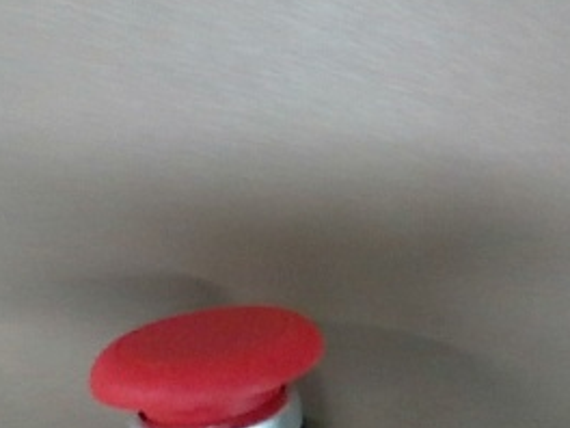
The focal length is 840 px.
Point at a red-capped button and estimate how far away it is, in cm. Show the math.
Location: (214, 370)
Endpoints: (91, 384), (318, 358)
Size in the image = sqrt((318 - 91)^2 + (384 - 358)^2) = 228 px
Real size: about 3.7 cm
Depth = focal length * real size / size in the image = 840 * 3.7 / 228 = 13.6 cm
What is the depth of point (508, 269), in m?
0.164
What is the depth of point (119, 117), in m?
0.163
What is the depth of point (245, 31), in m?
0.161
